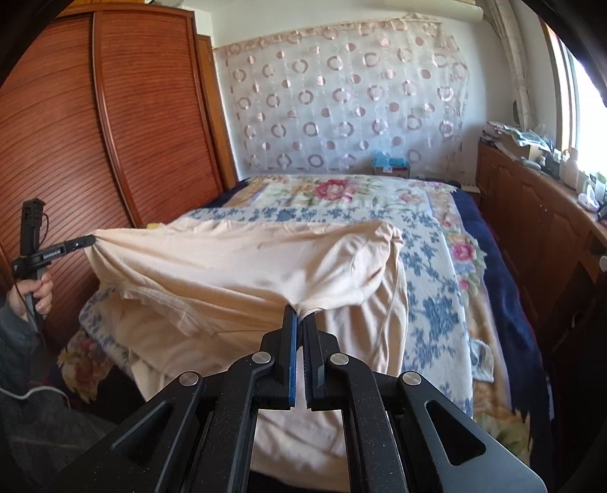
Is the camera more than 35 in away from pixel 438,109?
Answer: Yes
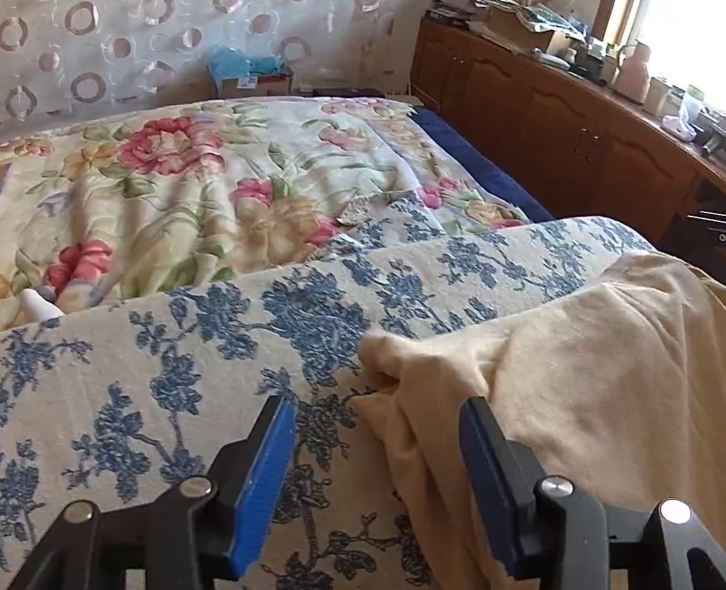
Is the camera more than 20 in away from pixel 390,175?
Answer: Yes
